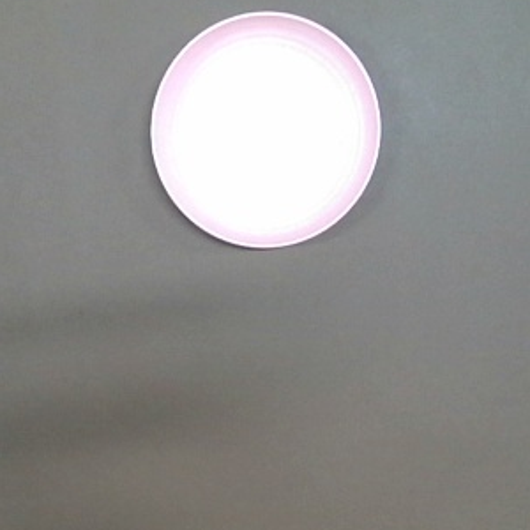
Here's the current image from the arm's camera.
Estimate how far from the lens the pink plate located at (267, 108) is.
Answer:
It's 59.2 centimeters away.
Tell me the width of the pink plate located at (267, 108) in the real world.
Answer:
19.4 centimeters, roughly.
